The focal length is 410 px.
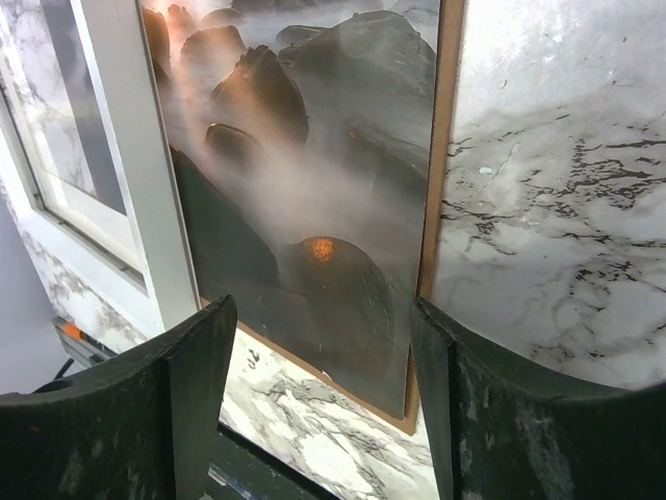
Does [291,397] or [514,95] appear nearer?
[514,95]

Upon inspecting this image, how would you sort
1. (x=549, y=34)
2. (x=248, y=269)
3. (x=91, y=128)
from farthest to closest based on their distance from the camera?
(x=91, y=128), (x=248, y=269), (x=549, y=34)

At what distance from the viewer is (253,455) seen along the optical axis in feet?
1.100

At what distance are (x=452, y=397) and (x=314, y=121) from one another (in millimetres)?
107

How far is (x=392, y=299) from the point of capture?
16.1 centimetres

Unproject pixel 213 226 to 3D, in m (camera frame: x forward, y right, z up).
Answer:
(0.228, -0.069, 0.015)

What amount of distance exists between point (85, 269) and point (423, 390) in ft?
1.145

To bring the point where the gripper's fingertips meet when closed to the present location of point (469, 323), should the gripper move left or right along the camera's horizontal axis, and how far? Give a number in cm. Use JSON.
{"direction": "right", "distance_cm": 5.3}

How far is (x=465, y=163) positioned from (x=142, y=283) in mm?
283

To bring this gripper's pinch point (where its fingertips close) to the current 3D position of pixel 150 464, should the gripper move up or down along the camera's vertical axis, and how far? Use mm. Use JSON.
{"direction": "down", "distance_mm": 24}

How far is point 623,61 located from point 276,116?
0.116 m

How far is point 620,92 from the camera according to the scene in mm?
93

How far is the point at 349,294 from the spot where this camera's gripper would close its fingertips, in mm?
29

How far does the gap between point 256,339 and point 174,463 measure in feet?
0.503

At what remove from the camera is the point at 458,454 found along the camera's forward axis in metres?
0.088

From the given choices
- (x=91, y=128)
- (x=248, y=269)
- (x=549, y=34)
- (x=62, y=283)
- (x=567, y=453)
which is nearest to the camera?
(x=567, y=453)

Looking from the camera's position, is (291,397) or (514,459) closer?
(514,459)

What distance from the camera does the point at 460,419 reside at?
87 mm

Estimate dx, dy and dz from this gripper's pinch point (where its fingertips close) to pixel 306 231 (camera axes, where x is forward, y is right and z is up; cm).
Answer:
(3.0, -0.7, 2.9)

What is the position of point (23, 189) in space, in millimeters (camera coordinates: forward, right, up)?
(445, -346, 71)

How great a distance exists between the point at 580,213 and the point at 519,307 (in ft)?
0.119

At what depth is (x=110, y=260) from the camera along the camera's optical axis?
0.357 metres

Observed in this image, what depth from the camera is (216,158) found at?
0.661 feet

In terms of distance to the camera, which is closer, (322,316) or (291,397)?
(322,316)

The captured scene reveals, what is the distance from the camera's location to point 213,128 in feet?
0.636

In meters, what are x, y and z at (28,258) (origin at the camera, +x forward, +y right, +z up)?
(0.683, -0.522, -0.010)

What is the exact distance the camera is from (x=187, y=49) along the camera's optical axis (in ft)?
0.605
